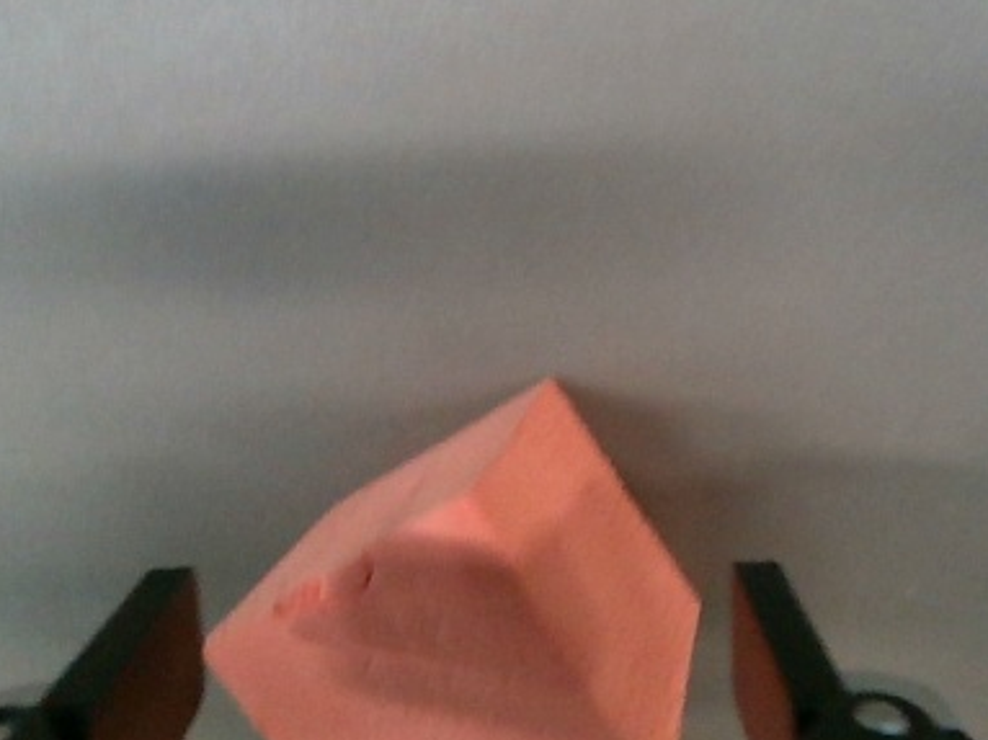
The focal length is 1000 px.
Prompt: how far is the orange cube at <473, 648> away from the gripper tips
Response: 1.3 centimetres.

